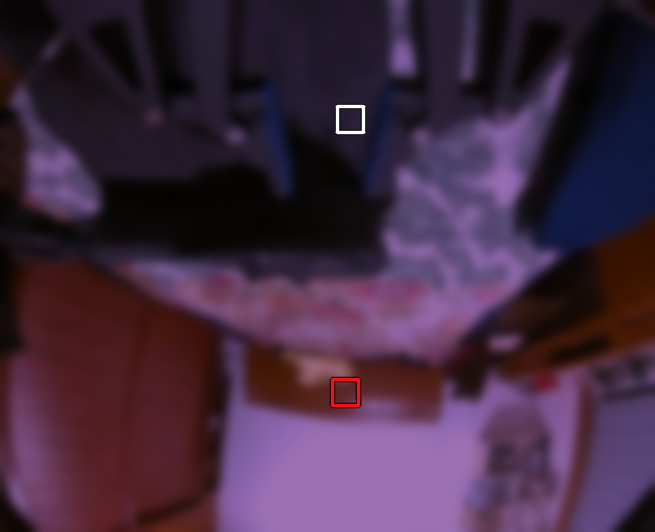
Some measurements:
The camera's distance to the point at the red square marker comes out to 1.78 m.
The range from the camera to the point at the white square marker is 0.24 m.
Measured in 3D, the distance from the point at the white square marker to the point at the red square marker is 1.85 m.
